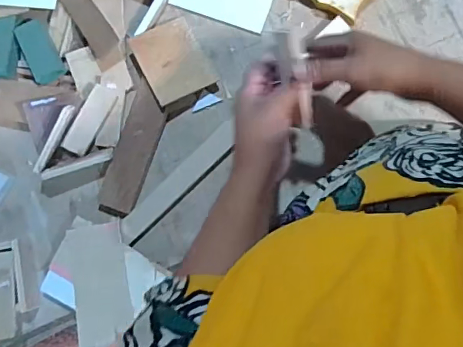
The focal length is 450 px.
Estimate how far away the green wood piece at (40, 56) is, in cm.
59.0
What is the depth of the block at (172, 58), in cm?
58.0
